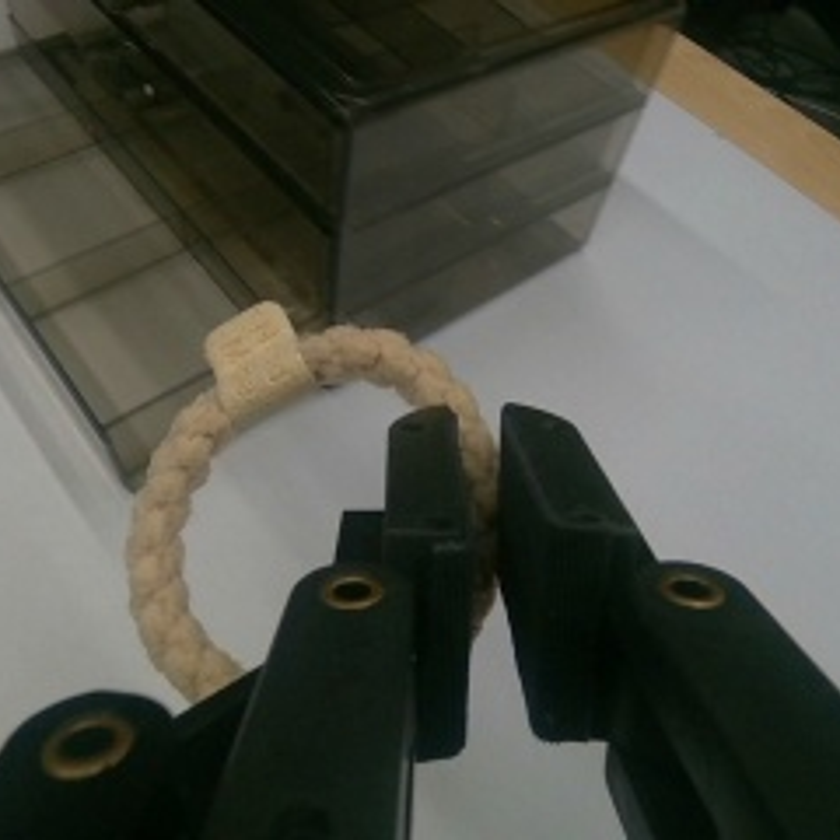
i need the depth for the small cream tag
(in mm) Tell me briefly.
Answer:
92 mm.
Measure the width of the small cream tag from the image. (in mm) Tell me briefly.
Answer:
Roughly 10 mm.
